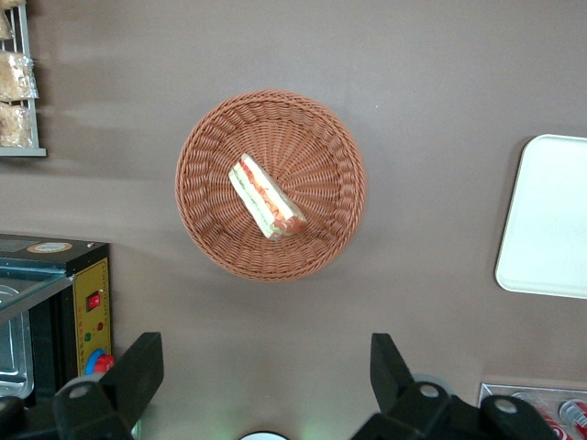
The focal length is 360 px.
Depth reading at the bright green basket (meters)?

Not visible

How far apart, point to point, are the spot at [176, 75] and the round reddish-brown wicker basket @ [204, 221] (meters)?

0.236

